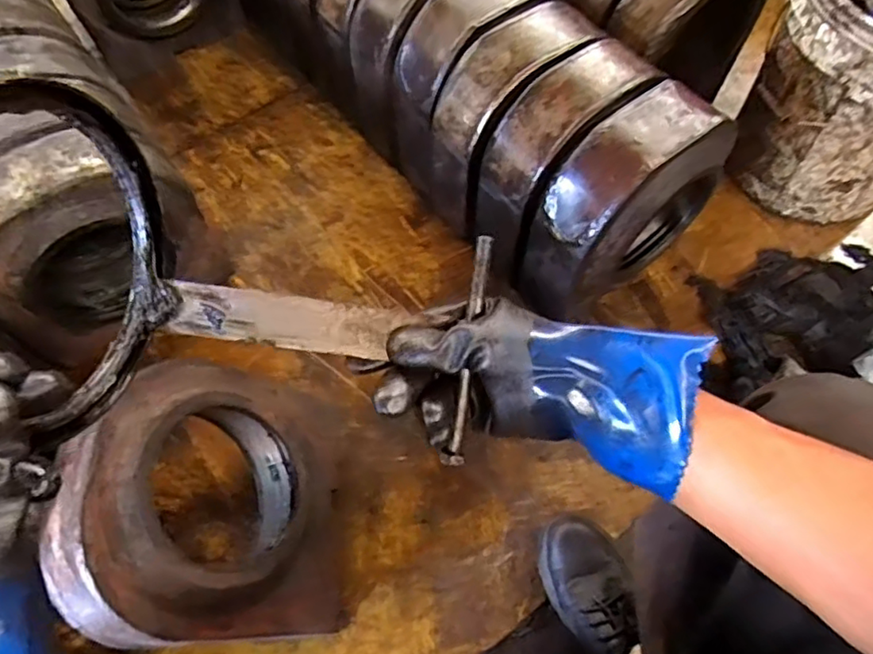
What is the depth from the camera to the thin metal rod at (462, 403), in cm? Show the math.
Edge pixels: (481, 235), (449, 465)
Real size across the view ≈ 15.9 cm
Size in the image = √((481 − 449)² + (465 − 235)²) = 232 px
Focal length ≈ 620 px
Depth = focal length × real size ÷ size in the image = 620 × 15.9 ÷ 232 = 42.5 cm
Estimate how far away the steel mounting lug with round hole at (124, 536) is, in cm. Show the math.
Edge pixels: (38, 540), (335, 540)
Real size across the view ≈ 34.4 cm
Size in the image = 335 − 38 = 297 px
Depth = focal length × real size ÷ size in the image = 620 × 34.4 ÷ 297 = 71.8 cm
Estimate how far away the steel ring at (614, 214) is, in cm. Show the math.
Edge pixels: (708, 103), (527, 302)
Real size across the view ≈ 38.2 cm
Size in the image = √((708 − 527)² + (302 − 103)²) = 269 px
Depth = focal length × real size ÷ size in the image = 620 × 38.2 ÷ 269 = 88.0 cm
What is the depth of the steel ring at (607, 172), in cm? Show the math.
Edge pixels: (686, 86), (519, 292)
Real size across the view ≈ 39.8 cm
Size in the image = √((686 − 519)² + (292 − 86)²) = 265 px
Depth = focal length × real size ÷ size in the image = 620 × 39.8 ÷ 265 = 93.1 cm
